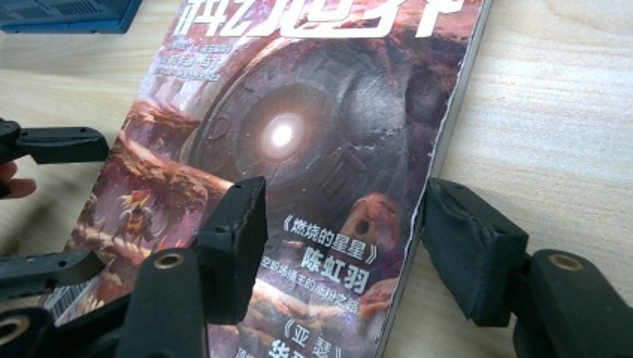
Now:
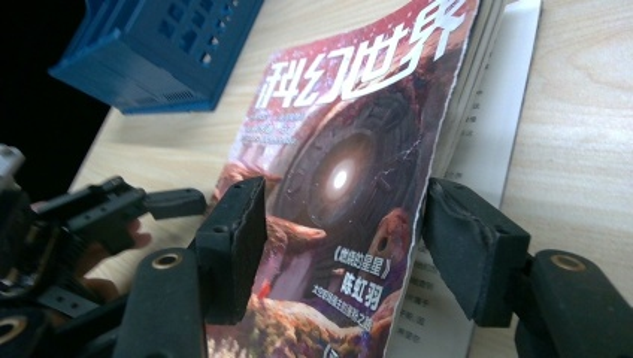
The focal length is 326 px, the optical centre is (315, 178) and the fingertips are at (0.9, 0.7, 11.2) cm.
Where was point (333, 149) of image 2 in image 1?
[269, 96]
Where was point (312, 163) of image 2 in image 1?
[241, 108]
